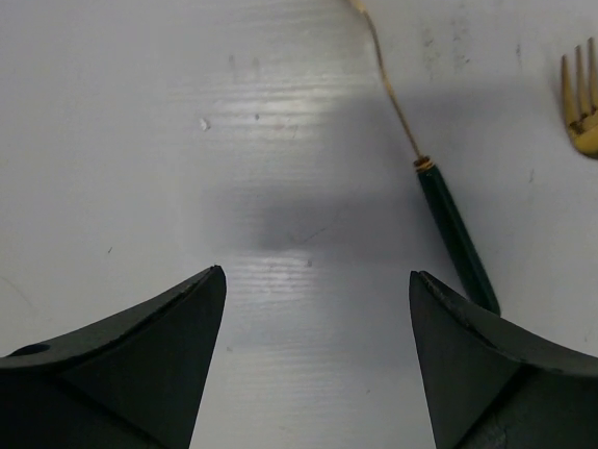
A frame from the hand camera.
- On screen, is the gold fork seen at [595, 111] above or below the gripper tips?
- The gold fork seen at [595, 111] appears above the gripper tips in the photo.
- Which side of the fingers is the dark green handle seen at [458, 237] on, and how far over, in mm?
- 64 mm right.
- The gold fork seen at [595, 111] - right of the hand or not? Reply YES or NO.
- YES
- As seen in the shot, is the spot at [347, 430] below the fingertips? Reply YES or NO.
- YES.
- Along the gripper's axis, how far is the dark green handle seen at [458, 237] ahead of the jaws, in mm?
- Roughly 35 mm ahead of the tips.
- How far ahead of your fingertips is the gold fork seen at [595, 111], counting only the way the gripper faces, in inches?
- Still 2.8 in.
